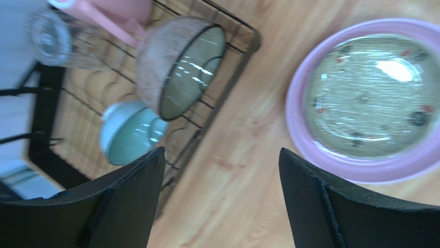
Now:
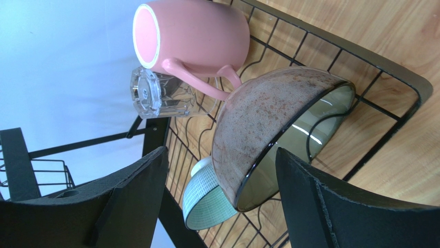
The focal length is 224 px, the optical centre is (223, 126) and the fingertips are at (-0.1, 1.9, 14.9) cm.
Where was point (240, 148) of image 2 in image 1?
[162, 58]
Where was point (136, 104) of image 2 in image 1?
[35, 50]
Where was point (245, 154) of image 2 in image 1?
[167, 61]
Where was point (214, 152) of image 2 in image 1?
[142, 68]
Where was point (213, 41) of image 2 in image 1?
out of view
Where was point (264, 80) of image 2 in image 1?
[173, 19]
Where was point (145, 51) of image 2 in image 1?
out of view
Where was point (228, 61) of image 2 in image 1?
[134, 15]
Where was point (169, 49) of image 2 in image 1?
out of view
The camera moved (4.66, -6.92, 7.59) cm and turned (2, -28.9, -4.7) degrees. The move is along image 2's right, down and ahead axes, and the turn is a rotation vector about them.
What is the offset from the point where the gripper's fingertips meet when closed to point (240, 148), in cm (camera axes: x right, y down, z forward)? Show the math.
In image 1: (162, 58)
Lens distortion: small
Corrected for the turn = (162, 58) rotated by (-2, 28.9, 4.7) degrees = (283, 67)
Shift in y = 67 − 148 = -81 px
Pixels from centre = 67 − 126 = -59 px
Depth = (focal length × move down − pixels from centre × move ahead) / shift = (224 × (-6.92) − (-59) × 7.59) / (-81) = (-1550.08 − (-447.81)) / (-81) = -1102.27 / (-81) = 13.6 cm
Right of the camera = (x − centre x) × depth / focal length = (240 − 223) × 13.6 / 224 = 1.0 cm
Down from the camera = (y − centre y) × depth / focal length = (148 − 126) × 13.6 / 224 = 1.3 cm
Offset = (right, down, depth) − fingertips = (1.0, 1.3, 13.6) − (-0.1, 1.9, 14.9) = (1.1, -0.6, -1.3) cm
Between the fingers? maybe
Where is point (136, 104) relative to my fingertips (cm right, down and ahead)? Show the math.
In image 1: (35, 50)
Lens distortion: small
Corrected for the turn = (35, 50) rotated by (-2, 28.9, 4.7) degrees = (184, 66)
Shift in x = 184 − 136 = 48 px
Pixels from centre = 184 − 223 = -39 px
Depth = (focal length × move right − pixels from centre × move ahead) / shift = (224 × 4.66 − (-39) × 7.59) / 48 = (1043.84 − (-296.01)) / 48 = 1339.85 / 48 = 27.9 cm
Right of the camera = (x − centre x) × depth / focal length = (136 − 223) × 27.9 / 224 = -10.8 cm
Down from the camera = (y − centre y) × depth / focal length = (104 − 126) × 27.9 / 224 = -2.7 cm
Offset = (right, down, depth) − fingertips = (-10.8, -2.7, 27.9) − (-0.1, 1.9, 14.9) = (-10.7, -4.6, 13.0) cm
Between the fingers? no
